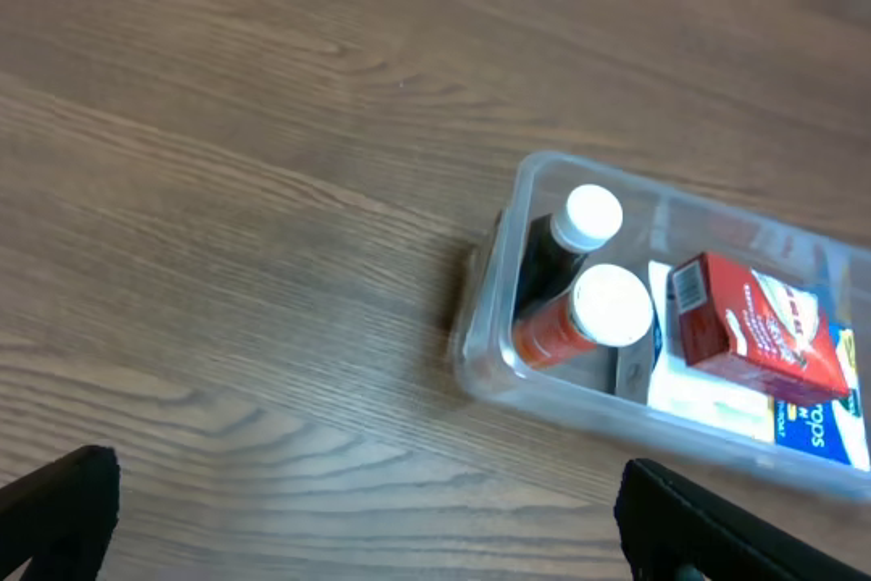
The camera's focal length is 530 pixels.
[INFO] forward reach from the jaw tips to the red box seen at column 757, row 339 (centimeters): 18.4
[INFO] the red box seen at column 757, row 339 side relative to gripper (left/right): right
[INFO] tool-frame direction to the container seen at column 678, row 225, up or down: down
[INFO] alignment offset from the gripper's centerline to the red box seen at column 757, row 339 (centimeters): right: 22.4 / down: 8.3
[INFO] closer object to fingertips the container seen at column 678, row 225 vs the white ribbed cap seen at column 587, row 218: white ribbed cap
